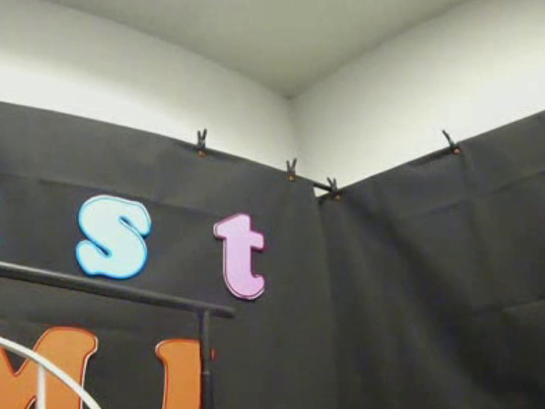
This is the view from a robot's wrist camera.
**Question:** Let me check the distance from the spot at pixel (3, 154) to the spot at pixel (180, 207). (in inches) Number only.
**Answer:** 21.6

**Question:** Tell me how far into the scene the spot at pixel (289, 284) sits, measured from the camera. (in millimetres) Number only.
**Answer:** 1486

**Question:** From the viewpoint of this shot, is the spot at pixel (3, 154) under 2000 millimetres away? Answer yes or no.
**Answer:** yes

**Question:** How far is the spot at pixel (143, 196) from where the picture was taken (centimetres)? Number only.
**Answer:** 126.1

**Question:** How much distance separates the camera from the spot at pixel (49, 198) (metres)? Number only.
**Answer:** 1.055

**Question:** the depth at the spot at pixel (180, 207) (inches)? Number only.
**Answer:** 52.2

